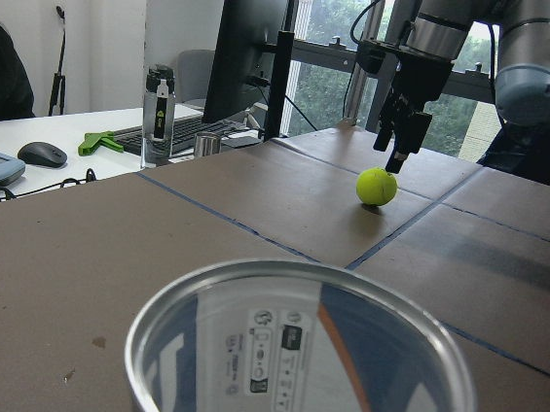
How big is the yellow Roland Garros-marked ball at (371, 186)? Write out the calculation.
True size ≈ 6.4 cm
Edges: (356, 186), (396, 186)
Size in pixels = 396 - 356 = 40 px
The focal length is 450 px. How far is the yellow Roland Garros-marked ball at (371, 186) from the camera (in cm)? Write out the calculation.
Depth = focal length × true size / size in pixels = 450 × 6.4 / 40 = 72.0 cm
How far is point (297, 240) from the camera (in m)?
0.63
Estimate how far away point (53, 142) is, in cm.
113.3
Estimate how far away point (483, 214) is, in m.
0.83
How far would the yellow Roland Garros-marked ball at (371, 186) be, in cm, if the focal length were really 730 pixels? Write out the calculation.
Depth = focal length × true size / size in pixels = 730 × 6.4 / 40 = 116.8 cm
